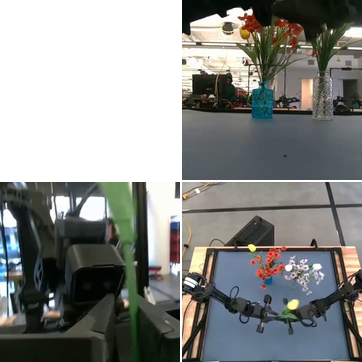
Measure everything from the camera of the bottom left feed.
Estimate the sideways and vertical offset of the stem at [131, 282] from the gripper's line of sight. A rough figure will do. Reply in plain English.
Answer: Shift it 0 cm to the right and 2 cm up.
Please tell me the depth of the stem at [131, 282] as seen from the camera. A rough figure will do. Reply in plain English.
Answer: Approximately 9 cm.
